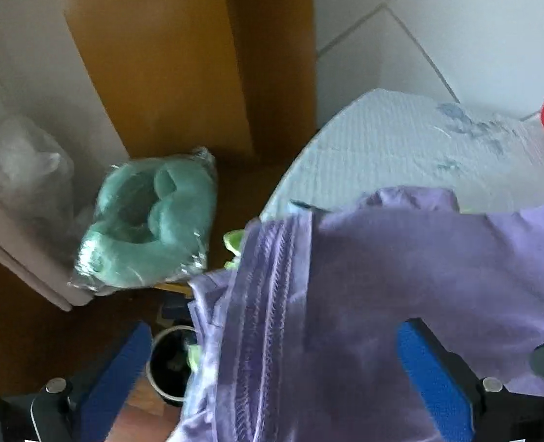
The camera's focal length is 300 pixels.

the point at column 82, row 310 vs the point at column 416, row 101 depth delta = 29.7 inches
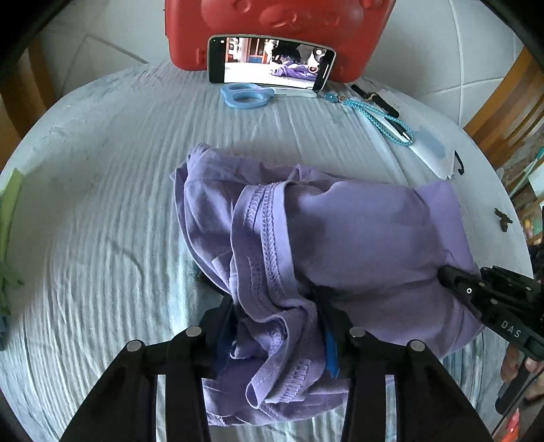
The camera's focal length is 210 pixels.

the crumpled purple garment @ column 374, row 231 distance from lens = 5.2 inches
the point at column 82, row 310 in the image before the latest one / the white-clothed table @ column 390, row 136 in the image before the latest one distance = 58.6 inches
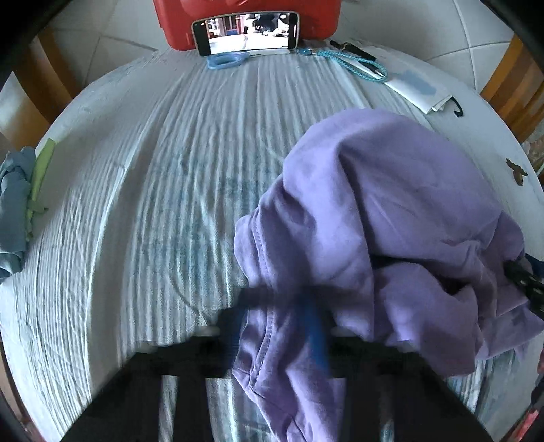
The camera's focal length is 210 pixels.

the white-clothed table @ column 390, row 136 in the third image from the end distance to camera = 16.1 inches
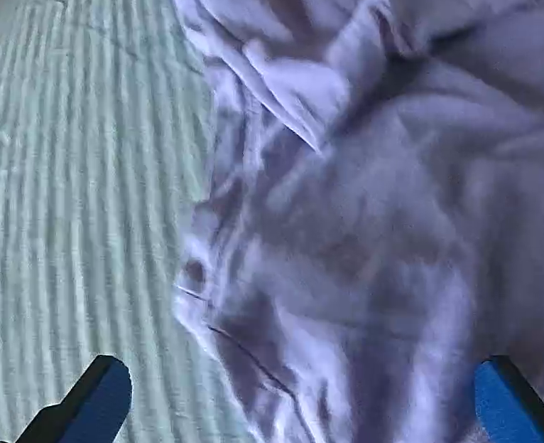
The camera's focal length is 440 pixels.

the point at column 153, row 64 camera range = 7.9 inches
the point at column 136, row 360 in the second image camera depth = 2.1 inches
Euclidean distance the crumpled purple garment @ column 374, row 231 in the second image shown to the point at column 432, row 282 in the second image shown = 3.2 inches
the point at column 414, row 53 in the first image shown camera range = 20.2 inches
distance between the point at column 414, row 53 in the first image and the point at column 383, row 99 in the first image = 7.1 inches
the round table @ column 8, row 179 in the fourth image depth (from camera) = 7.2 inches
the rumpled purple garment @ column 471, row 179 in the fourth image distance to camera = 5.4 inches
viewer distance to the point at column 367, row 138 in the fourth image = 6.0 inches
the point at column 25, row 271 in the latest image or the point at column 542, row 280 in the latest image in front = the point at column 542, row 280 in the latest image
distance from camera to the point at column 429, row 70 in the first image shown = 20.9 inches
